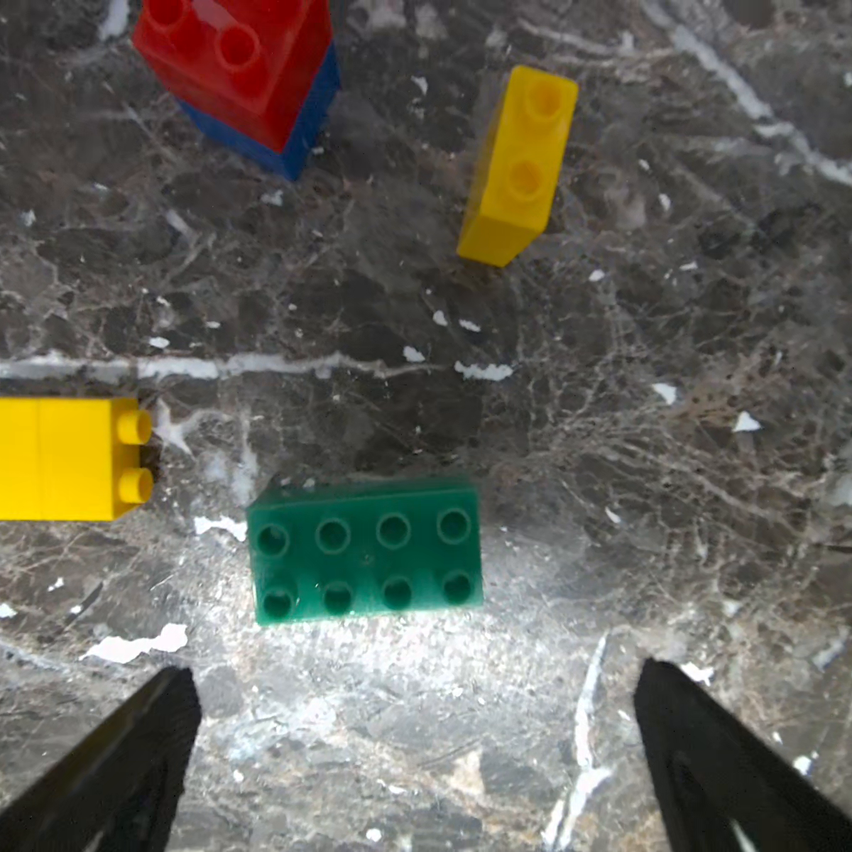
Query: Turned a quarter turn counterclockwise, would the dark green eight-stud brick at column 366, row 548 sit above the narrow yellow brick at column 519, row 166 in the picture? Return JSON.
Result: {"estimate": "no"}
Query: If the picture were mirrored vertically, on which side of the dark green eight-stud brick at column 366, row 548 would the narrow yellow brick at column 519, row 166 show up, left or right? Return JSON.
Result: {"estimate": "right"}
